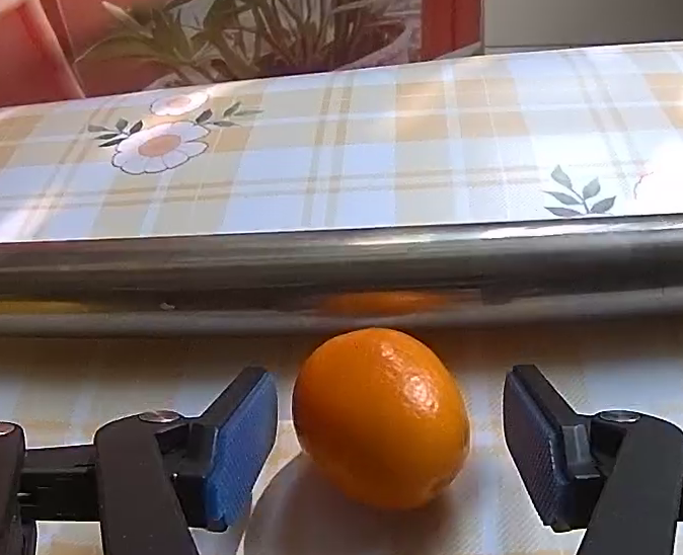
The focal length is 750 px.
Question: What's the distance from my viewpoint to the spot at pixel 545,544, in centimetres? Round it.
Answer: 15 cm

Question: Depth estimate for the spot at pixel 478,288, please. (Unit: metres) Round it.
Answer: 0.19 m

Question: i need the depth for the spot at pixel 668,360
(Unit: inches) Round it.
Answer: 7 in

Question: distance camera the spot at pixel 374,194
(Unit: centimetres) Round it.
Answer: 25 cm

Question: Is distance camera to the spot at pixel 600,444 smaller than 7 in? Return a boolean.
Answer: true

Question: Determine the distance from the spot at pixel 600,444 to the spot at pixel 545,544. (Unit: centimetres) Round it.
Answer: 7 cm

